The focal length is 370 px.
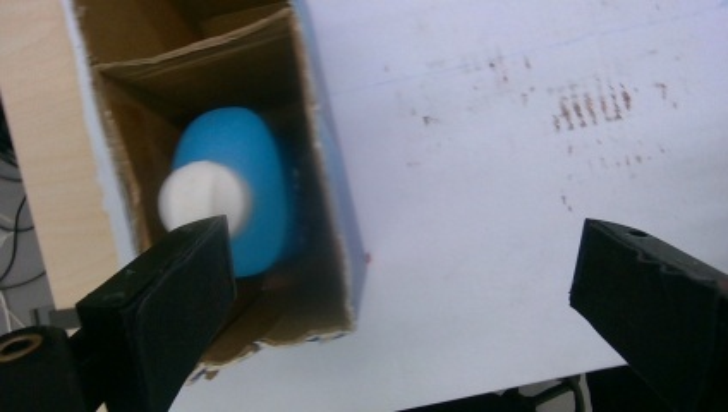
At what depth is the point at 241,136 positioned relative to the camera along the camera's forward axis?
174mm

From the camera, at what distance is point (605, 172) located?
1.102ft

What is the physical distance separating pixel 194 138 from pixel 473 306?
274mm

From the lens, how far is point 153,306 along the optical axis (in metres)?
0.06

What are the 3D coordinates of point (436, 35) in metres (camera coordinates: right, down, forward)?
(0.065, -0.154, 0.333)

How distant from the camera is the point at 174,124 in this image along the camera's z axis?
233 millimetres

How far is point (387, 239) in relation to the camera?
1.116 feet

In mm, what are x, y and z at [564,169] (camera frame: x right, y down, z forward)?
(181, -34, 336)

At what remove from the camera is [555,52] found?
333mm

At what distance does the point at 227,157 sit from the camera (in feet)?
0.55

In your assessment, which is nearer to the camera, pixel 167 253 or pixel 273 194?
pixel 167 253

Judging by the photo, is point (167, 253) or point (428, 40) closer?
point (167, 253)

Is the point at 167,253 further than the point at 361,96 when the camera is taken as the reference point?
No

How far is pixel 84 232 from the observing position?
0.36 meters

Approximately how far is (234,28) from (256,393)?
334 mm

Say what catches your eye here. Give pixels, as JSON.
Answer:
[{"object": "open blue box", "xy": [327, 213]}]

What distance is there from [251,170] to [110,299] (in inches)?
4.35

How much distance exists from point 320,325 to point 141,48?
7.54 inches
